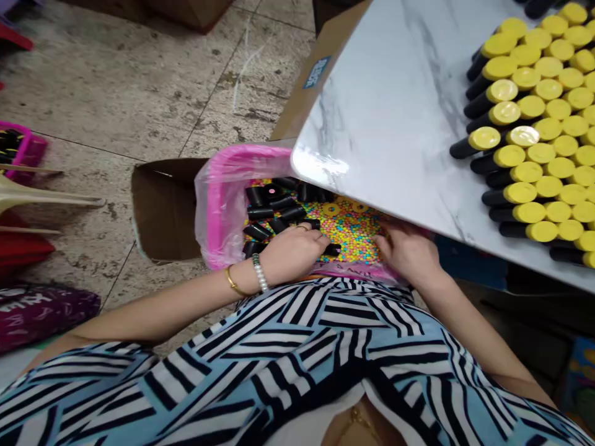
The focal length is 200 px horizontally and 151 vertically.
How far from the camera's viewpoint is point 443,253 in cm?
50.1

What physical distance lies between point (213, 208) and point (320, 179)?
0.154 m

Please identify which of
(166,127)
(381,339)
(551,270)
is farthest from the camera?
(166,127)

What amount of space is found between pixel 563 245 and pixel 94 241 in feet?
5.425

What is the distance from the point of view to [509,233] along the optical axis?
22.9 cm

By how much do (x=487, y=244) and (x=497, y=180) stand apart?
11.6cm

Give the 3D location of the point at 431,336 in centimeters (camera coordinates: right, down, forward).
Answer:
(13.9, 15.6, 19.0)

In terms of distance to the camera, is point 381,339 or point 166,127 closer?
point 381,339

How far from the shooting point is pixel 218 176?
0.286 metres

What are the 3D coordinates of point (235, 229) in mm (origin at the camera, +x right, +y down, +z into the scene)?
(-90, 12, 323)

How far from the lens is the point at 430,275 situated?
262mm

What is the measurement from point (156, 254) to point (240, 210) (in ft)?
1.773

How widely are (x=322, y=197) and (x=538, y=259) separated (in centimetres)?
34.2

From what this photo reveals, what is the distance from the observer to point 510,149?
188 millimetres

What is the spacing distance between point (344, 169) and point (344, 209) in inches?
5.73

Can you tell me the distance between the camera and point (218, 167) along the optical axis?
285mm

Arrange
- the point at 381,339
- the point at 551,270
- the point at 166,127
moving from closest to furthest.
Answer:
the point at 381,339 < the point at 551,270 < the point at 166,127

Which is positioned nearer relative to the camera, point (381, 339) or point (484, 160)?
point (381, 339)

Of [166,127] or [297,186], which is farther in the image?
[166,127]

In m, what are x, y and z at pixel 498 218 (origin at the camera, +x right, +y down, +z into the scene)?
(0.271, -0.008, 0.229)

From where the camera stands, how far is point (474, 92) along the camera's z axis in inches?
8.41

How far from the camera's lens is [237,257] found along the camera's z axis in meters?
0.327

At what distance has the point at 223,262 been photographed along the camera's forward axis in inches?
12.50
